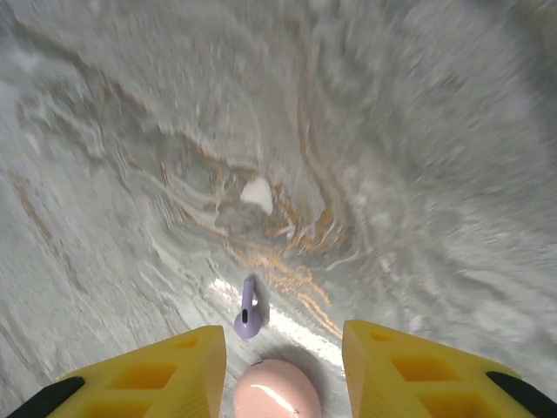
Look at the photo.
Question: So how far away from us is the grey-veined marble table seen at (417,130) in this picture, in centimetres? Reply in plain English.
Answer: Looking through the camera, the grey-veined marble table seen at (417,130) is about 15.9 centimetres away.

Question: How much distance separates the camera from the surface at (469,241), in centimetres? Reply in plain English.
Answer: Relative to the camera, the surface at (469,241) sits at a depth of 15.4 centimetres.

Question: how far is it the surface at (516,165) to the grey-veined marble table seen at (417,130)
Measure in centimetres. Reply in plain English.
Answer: The grey-veined marble table seen at (417,130) lies at a distance from the surface at (516,165) of about 4.4 centimetres.

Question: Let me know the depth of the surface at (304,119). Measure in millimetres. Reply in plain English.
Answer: The camera sees the surface at (304,119) at a depth of 180 millimetres.

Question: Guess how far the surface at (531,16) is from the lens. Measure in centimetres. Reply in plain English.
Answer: The surface at (531,16) lies at roughly 14.0 centimetres from the camera.

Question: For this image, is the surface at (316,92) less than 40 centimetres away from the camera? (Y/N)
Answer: Y

